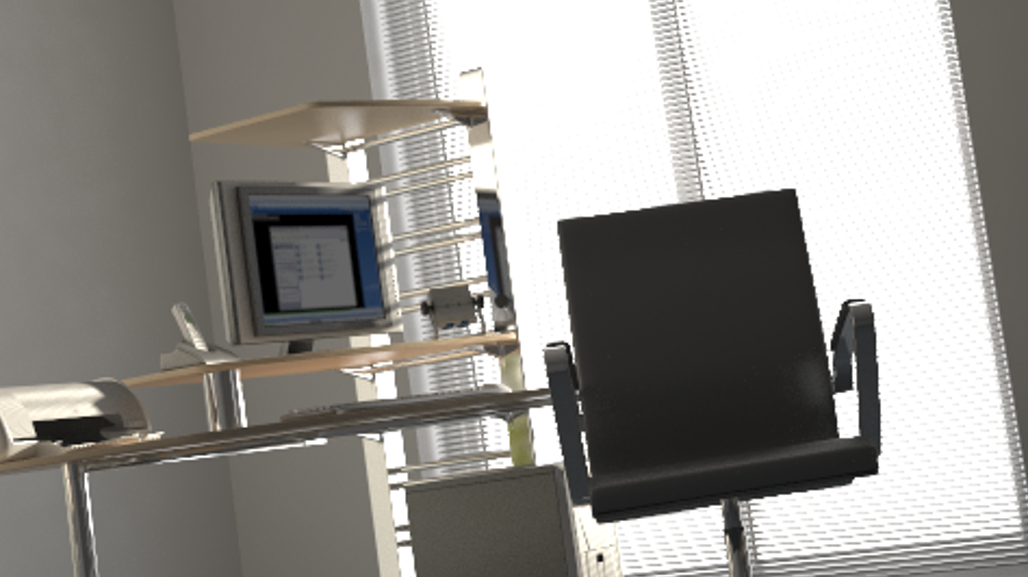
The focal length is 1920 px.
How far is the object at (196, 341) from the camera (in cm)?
425.8
